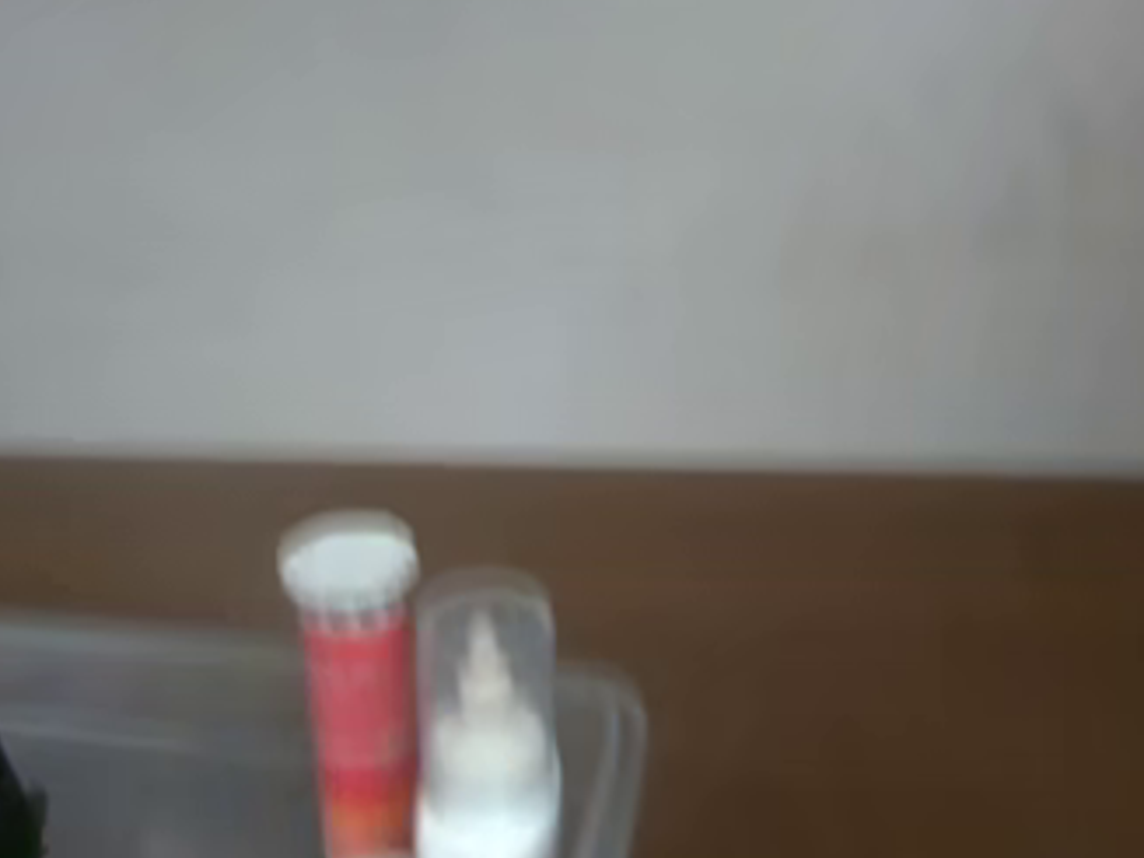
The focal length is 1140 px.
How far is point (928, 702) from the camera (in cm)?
43.5
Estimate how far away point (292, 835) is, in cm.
33.6
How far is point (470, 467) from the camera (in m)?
0.663
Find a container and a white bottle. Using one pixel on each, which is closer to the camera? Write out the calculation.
Container: at (148, 716), depth ~ 33.7 cm
White bottle: at (491, 796), depth ~ 24.5 cm
Compare the depths: 24.5 < 33.7
Closer: white bottle
